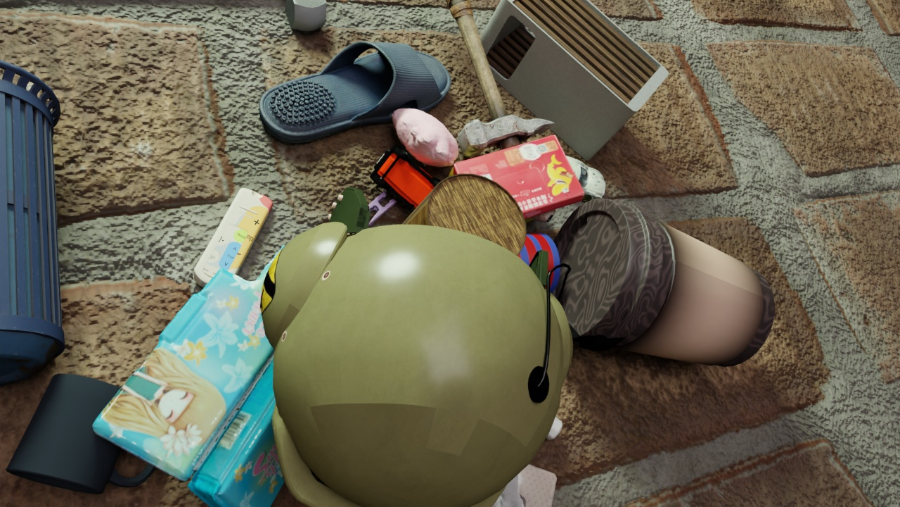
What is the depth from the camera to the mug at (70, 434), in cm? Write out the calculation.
Edge pixels: (6, 469), (154, 469)
Actual span parallel to the image plane ≈ 12.2 cm
Span in pixels = 154 − 6 = 148 px
Focal length ≈ 650 px
Distance from the camera = focal length × actual span ÷ span in pixels = 650 × 12.2 ÷ 148 = 53.6 cm
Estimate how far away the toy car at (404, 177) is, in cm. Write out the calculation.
Edge pixels: (379, 158), (425, 197)
Actual span parallel to the image plane ≈ 7.1 cm
Span in pixels = √((425 − 379)² + (197 − 158)²) = 60 px
Distance from the camera = focal length × actual span ÷ span in pixels = 650 × 7.1 ÷ 60 = 76.9 cm
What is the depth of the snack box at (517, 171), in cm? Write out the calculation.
Edge pixels: (454, 173), (559, 142)
Actual span parallel to the image plane ≈ 12.9 cm
Span in pixels = √((559 − 454)² + (173 − 142)²) = 109 px
Distance from the camera = focal length × actual span ÷ span in pixels = 650 × 12.9 ÷ 109 = 76.9 cm
